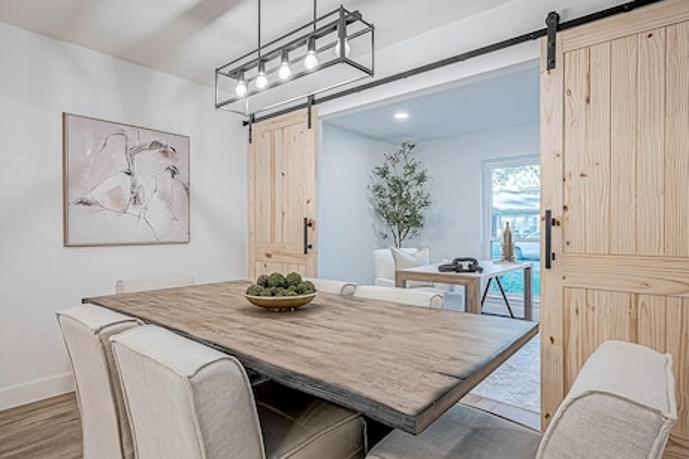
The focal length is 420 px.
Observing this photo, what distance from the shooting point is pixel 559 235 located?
2.28m

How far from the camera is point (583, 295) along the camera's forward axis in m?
2.20

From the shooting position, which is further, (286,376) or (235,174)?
(235,174)

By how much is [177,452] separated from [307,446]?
368mm

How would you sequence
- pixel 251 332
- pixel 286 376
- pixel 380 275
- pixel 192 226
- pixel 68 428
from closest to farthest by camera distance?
pixel 286 376
pixel 251 332
pixel 68 428
pixel 192 226
pixel 380 275

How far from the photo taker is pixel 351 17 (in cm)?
188

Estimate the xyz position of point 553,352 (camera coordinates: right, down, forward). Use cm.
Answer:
(113, 66, 231)

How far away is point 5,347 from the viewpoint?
2676 millimetres

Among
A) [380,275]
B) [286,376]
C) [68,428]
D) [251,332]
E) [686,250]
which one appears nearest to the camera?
[286,376]

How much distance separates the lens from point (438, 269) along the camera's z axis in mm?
4234

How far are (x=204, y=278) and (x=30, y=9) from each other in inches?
90.2

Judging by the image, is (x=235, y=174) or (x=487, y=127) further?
(x=487, y=127)

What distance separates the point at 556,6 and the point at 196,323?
8.14 feet

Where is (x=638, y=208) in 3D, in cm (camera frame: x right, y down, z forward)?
(140, -10, 205)

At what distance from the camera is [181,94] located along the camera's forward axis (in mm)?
3632

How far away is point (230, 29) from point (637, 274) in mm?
2750

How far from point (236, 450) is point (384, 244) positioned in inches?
216

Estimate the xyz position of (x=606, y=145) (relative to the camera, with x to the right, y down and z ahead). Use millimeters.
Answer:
(1297, -416, 2136)

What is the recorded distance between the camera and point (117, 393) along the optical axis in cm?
141

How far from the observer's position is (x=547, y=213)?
7.59ft

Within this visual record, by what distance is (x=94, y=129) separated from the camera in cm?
306

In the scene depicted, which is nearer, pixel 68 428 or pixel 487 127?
pixel 68 428

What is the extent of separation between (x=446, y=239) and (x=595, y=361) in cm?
515
